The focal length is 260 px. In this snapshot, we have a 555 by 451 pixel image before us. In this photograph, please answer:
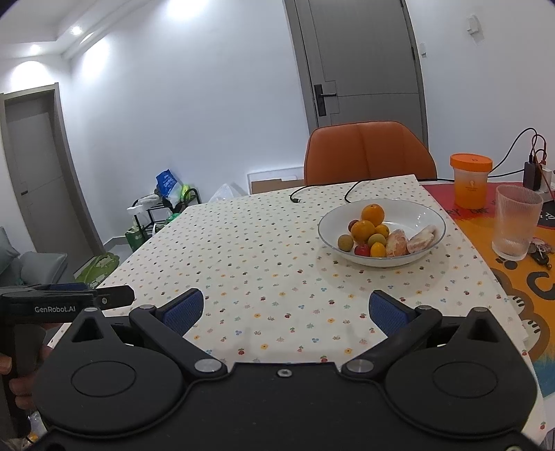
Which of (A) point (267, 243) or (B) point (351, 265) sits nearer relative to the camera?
(B) point (351, 265)

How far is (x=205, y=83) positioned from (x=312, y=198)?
160.8 cm

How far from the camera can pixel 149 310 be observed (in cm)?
8.7

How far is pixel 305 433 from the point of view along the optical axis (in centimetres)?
3.7

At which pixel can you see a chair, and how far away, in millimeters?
(369, 153), 840 millimeters

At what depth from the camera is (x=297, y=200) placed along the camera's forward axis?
2.087 ft

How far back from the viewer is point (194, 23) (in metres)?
1.437

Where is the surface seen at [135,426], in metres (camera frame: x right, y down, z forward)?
(-0.028, 0.037, 0.032)

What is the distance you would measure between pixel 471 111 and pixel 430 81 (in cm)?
54.5

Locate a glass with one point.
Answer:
[515, 222]

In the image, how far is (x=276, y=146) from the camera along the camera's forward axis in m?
1.844

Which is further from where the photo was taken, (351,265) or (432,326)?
(351,265)

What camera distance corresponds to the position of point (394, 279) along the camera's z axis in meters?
0.317

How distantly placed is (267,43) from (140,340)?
1.968 m

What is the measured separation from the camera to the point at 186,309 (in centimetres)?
11.1

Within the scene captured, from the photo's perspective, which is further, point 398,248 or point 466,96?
point 466,96

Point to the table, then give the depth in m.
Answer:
[243,250], 0.466 m

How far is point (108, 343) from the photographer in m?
0.056

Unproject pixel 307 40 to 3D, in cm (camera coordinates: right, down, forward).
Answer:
(15.3, -131.5, 144.3)

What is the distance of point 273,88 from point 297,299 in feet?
5.649
